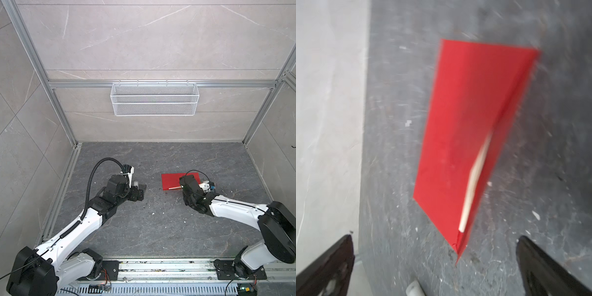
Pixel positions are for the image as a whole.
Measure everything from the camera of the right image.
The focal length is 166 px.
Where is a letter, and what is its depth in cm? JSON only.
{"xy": [475, 179], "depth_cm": 17.6}
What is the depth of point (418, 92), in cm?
24.1
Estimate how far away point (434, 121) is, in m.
0.220
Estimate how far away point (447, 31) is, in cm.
18.7
